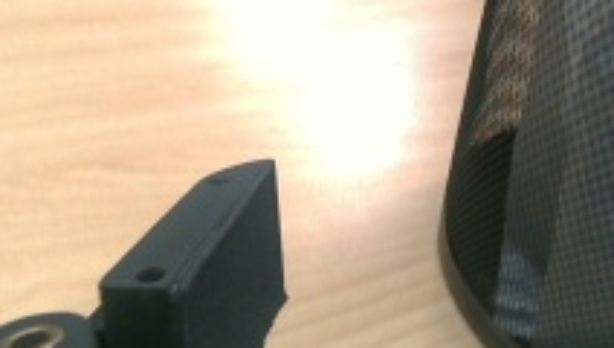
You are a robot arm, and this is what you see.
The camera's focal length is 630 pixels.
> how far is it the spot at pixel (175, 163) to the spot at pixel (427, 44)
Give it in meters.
0.204 m
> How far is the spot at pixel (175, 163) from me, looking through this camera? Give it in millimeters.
304 mm
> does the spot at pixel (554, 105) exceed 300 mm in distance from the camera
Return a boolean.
False
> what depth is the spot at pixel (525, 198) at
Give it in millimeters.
208 mm
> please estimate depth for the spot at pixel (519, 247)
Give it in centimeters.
21.7 cm
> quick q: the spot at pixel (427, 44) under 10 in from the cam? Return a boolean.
False
